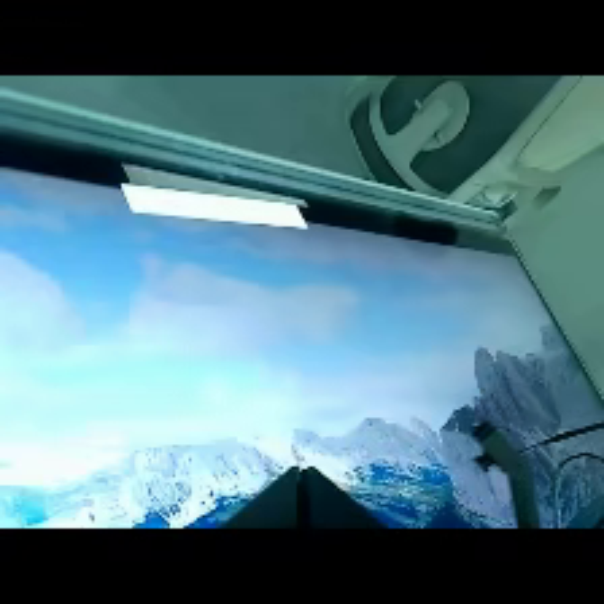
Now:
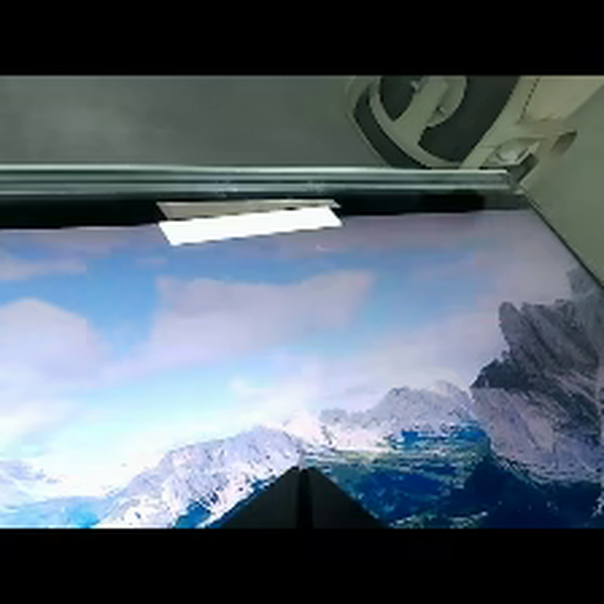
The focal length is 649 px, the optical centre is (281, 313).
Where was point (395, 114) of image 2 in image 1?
[391, 129]
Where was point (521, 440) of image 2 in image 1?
[482, 491]
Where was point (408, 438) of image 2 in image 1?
[377, 473]
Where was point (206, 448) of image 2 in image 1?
[172, 453]
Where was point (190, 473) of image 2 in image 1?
[152, 477]
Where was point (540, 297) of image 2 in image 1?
[514, 348]
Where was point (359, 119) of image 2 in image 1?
[355, 128]
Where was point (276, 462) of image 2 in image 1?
[243, 478]
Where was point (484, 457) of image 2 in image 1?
[446, 503]
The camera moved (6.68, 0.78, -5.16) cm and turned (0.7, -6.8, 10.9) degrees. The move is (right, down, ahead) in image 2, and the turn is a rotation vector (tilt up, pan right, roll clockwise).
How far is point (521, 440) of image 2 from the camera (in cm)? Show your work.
In image 1: (482, 491)
Lens distortion: small
With the camera's turn undone = (482, 491) rotated by (-0.7, 6.8, -10.9) degrees = (604, 457)
Disparity in x = 604 - 521 = 83 px
Pixels from centre = 604 - 281 = 323 px
Depth = (focal length * move right - pixels from centre * move ahead) / disparity = (649 * 6.68 - 323 * (-5.16)) / 83 = (4335.32 - (-1666.68)) / 83 = 6002 / 83 = 72.3 cm
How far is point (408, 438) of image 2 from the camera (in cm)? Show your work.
In image 1: (377, 473)
Lens distortion: small
With the camera's turn undone = (377, 473) rotated by (-0.7, 6.8, -10.9) degrees = (488, 457)
Disparity in x = 488 - 408 = 80 px
Pixels from centre = 488 - 281 = 207 px
Depth = (focal length * move right - pixels from centre * move ahead) / disparity = (649 * 6.68 - 207 * (-5.16)) / 80 = (4335.32 - (-1068.12)) / 80 = 5403.44 / 80 = 67.5 cm
